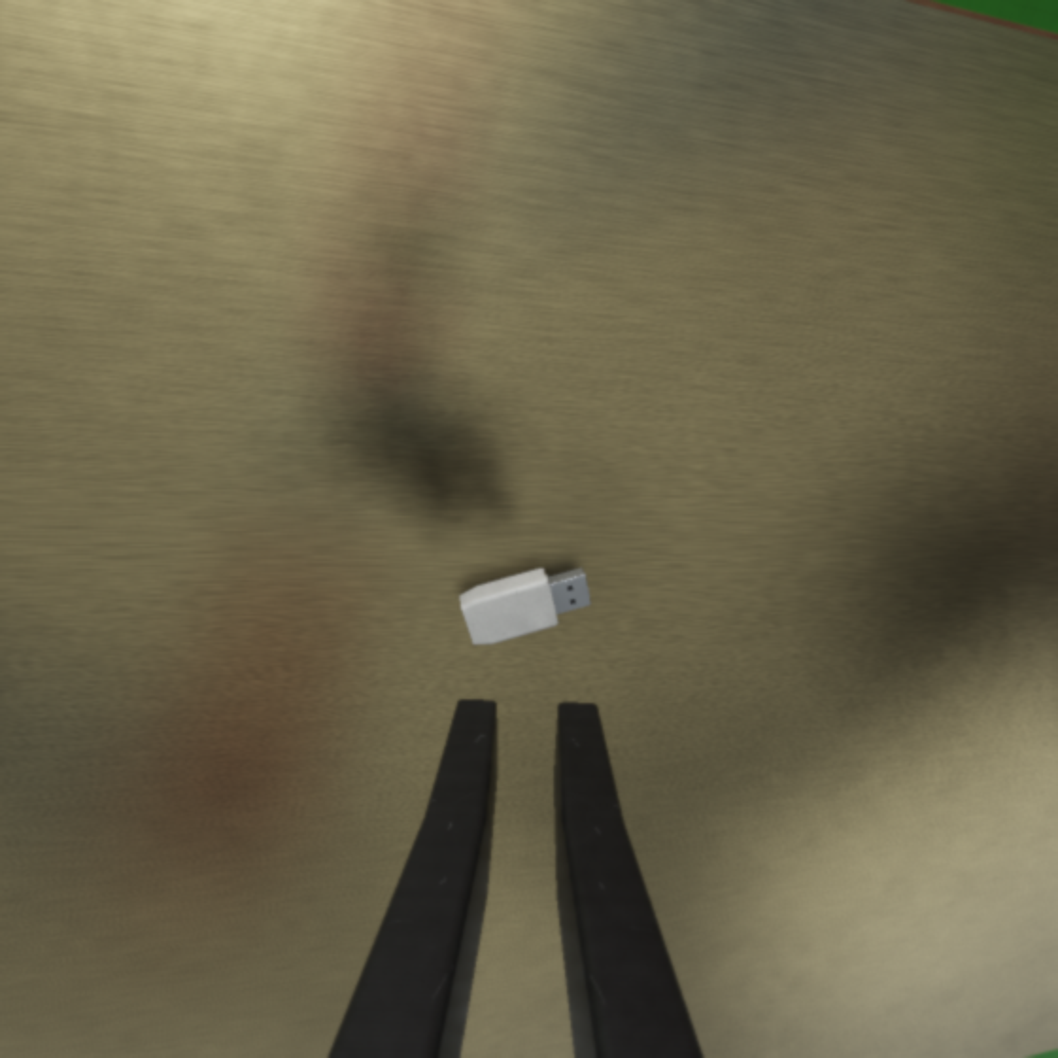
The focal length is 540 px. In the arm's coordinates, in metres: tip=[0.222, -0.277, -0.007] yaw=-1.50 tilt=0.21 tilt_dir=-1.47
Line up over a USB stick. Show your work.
USB stick: at (522, 603)
Spot straight below the gripper: (492, 599)
Offset right in the image ≈ 0.010 m
Offset up in the image ≈ -0.003 m
Image right, in the arm's axes = (cos(yaw), sin(yaw)) = (cos(-1.50), sin(-1.50)) = (0.071, -0.997)
Image up, in the arm's axes = (-sin(yaw), cos(yaw)) = (0.997, 0.071)
Move = offset right × image right + offset up × image up = 0.010 × (0.071, -0.997) + (-0.003) × (0.997, 0.071) = (-0.002, -0.010) m
Target = tip + move = (0.222, -0.277) + (-0.002, -0.010) = (0.220, -0.287) m
Length of the move = √((-0.002)² + (-0.010)²) = 0.010 m
Lined up to begin with (within 0.02 m)? 0.010 < 0.02, so yes
